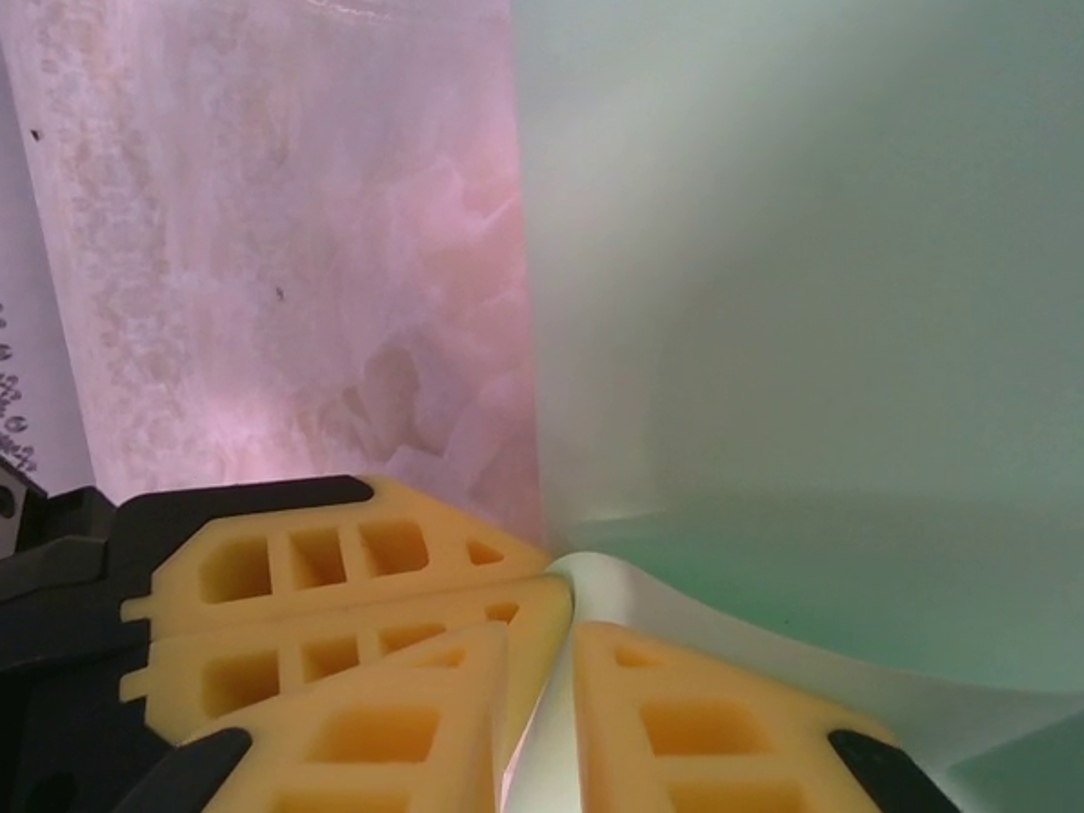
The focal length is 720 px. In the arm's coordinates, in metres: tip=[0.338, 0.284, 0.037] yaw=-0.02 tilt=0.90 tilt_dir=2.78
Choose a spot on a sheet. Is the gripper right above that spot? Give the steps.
Sheet: pixel (830, 304)
Going straight down, the gripper lands at: (612, 621)
Error right in the image ~ 0.024 m
Error up in the image ~ 0.045 m
Image right, in the arm's axes = (cos(yaw), sin(yaw)) = (cos(-0.02), sin(-0.02)) = (1.000, -0.020)
Image up, in the arm's axes = (-sin(yaw), cos(yaw)) = (0.020, 1.000)
Move = error right * image right + error up * image up = 0.024 * (1.000, -0.020) + 0.045 * (0.020, 1.000) = (0.025, 0.045) m
Goal = tip + move = (0.338, 0.284) + (0.025, 0.045) = (0.363, 0.329) m
Length of the move = sqrt(0.025**2 + 0.045**2) = 0.051 m
Lined up (within 0.02 m)? 0.051 >= 0.02, so no
